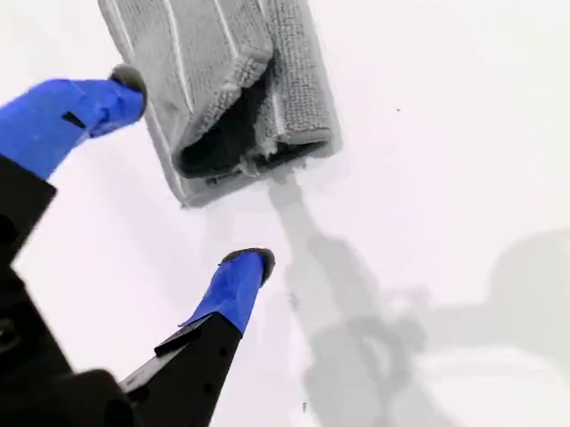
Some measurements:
distance from camera to pixel 199,83?
(A) 76.0 centimetres
(B) 16.6 centimetres
(C) 35.5 centimetres
(D) 7.7 centimetres
(B) 16.6 centimetres

depth from camera for pixel 347,65
(A) 16.0 centimetres
(B) 40.1 centimetres
(C) 25.3 centimetres
(D) 10.1 centimetres
(A) 16.0 centimetres

Camera distance of pixel 299,253?
(A) 8.6 centimetres
(B) 18.2 centimetres
(B) 18.2 centimetres

Can you measure pixel 475,241 to pixel 394,274?
(A) 3.3 centimetres
(B) 1.7 centimetres
(A) 3.3 centimetres

